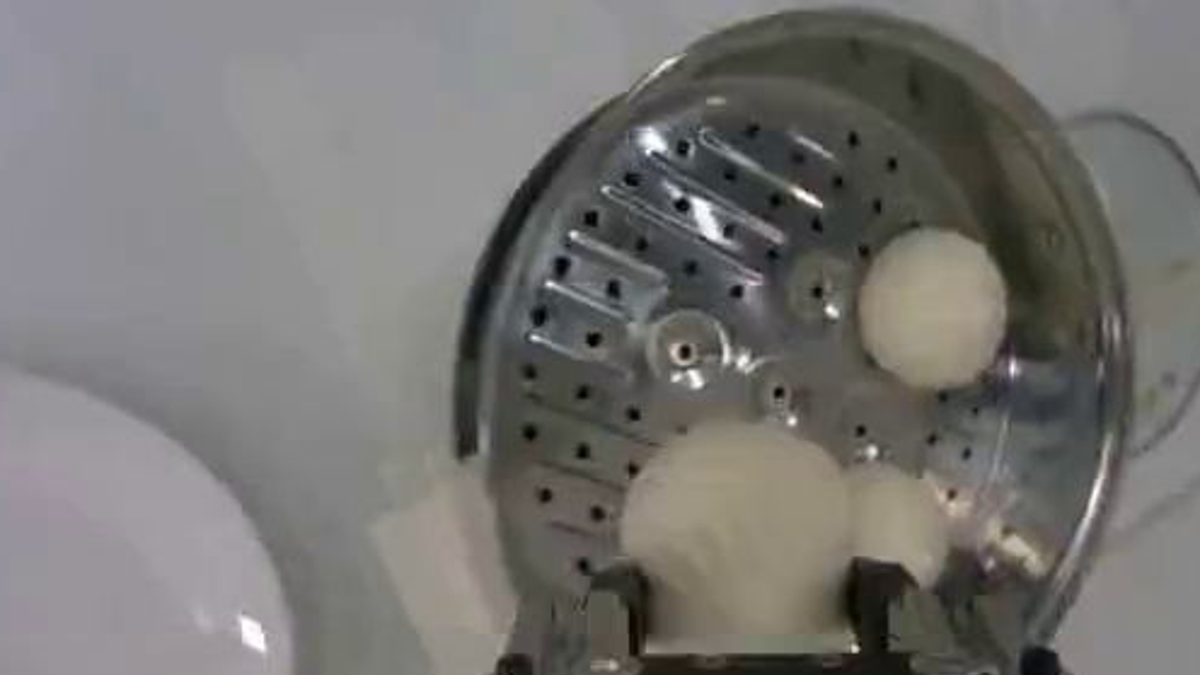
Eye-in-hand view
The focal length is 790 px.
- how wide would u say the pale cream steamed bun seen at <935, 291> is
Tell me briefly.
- I'd put it at 6.6 centimeters.
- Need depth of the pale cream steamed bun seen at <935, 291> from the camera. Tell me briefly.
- 35.7 centimeters or so.
